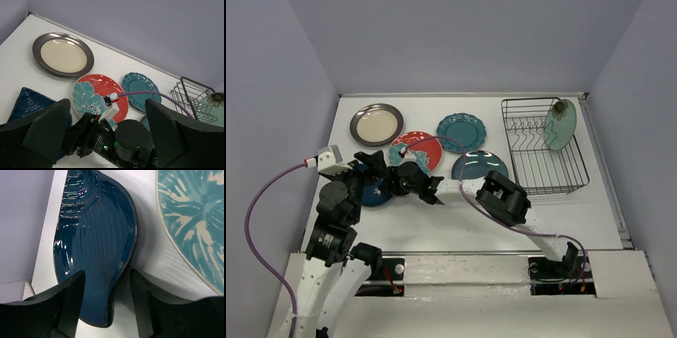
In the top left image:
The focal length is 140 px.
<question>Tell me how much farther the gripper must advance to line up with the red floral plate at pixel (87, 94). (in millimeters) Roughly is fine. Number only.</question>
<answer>197</answer>
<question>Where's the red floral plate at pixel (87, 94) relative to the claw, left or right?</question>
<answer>left</answer>
